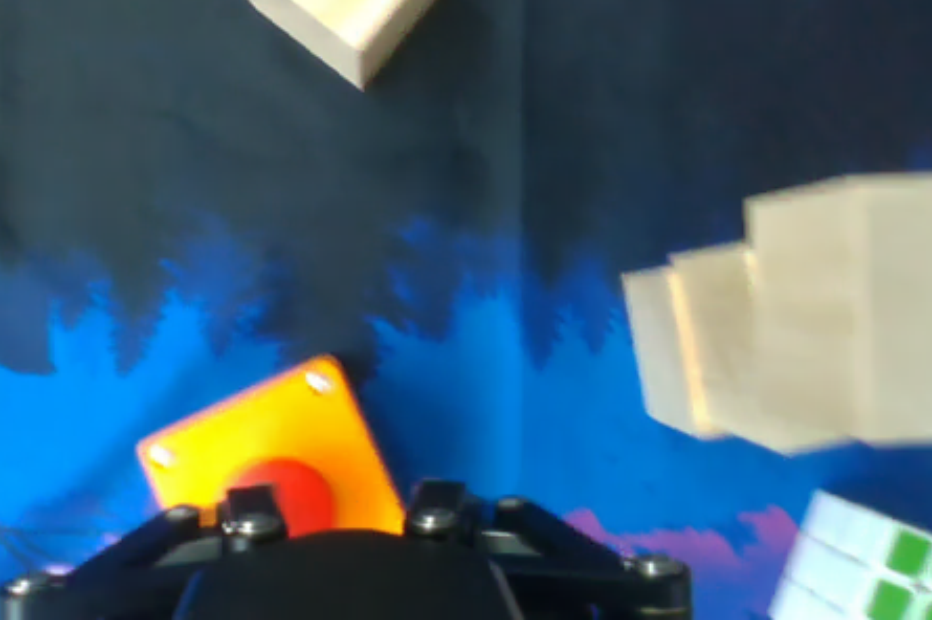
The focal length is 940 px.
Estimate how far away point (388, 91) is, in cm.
39.7
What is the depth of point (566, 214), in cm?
39.2
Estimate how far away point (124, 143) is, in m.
0.395
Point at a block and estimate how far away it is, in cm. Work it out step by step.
Location: (889, 252)
Opposite edges: (885, 174), (895, 442)
Size in pixels = √((895 − 885)² + (442 − 174)²) = 268 px
True size ≈ 5.9 cm
Distance = focal length × true size / size in pixels = 940 × 5.9 / 268 = 20.7 cm
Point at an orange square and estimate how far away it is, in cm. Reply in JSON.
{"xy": [294, 419], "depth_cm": 32.4}
